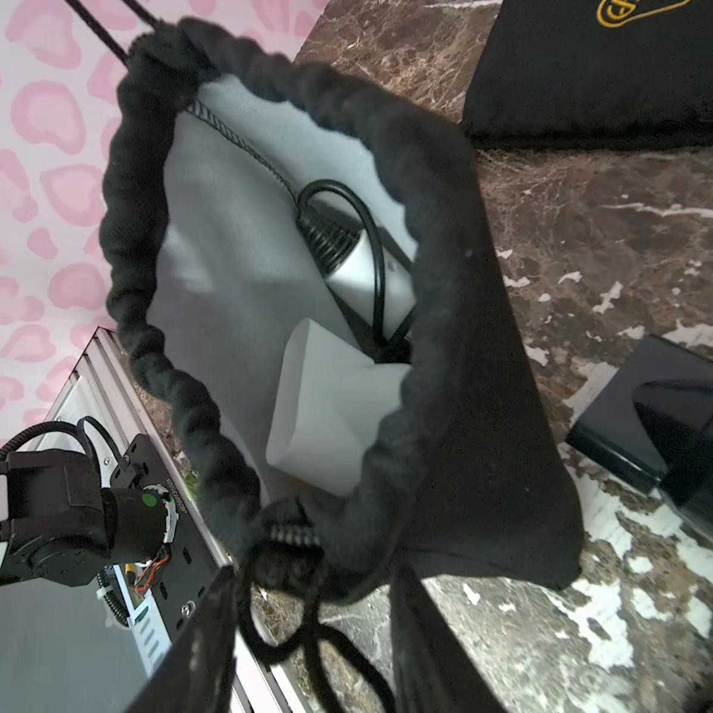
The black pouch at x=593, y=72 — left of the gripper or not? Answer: no
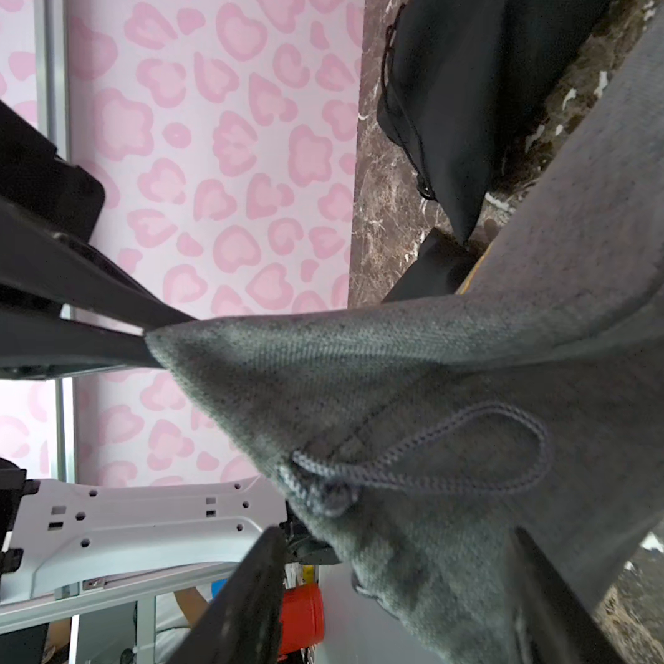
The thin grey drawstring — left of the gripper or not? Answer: yes
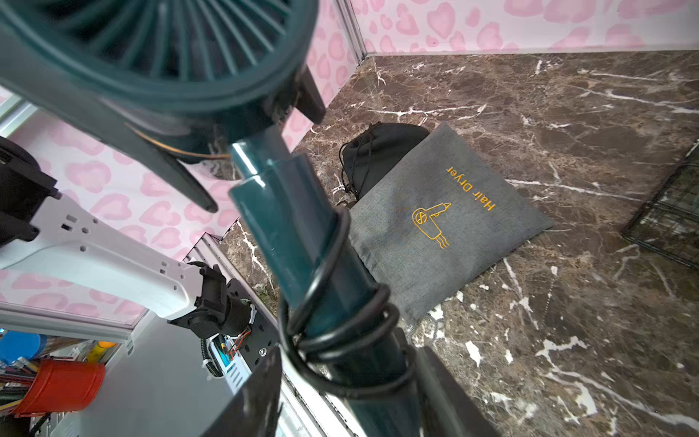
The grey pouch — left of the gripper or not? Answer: no
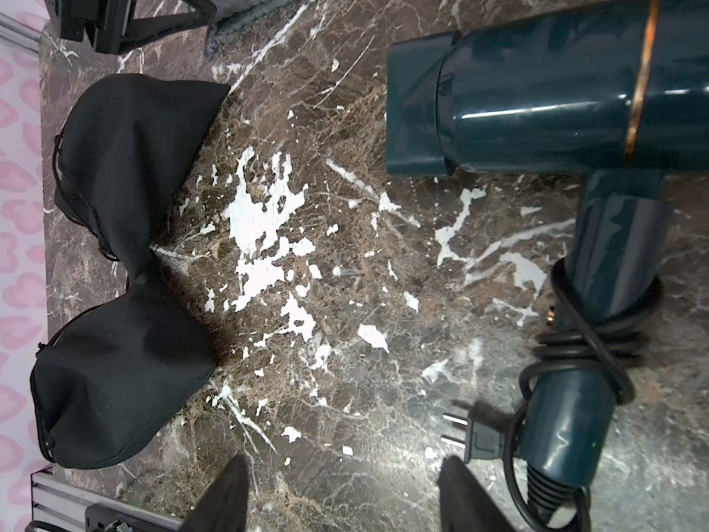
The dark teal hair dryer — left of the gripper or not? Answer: no
